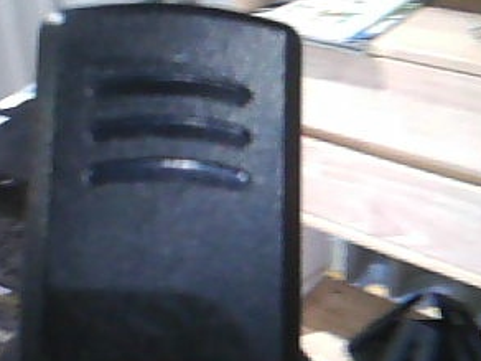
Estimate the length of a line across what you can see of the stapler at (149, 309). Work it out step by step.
Actual size ≈ 3.3 cm
Edges: (22, 309), (298, 309)
Size in pixels = 298 - 22 = 276 px
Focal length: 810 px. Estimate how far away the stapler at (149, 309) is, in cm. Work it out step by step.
Depth = focal length × actual size / size in pixels = 810 × 3.3 / 276 = 9.7 cm
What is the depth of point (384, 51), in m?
1.107
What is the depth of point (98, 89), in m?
0.107
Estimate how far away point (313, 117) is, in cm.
123.1
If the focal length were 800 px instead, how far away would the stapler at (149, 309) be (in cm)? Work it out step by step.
Depth = focal length × actual size / size in pixels = 800 × 3.3 / 276 = 9.6 cm
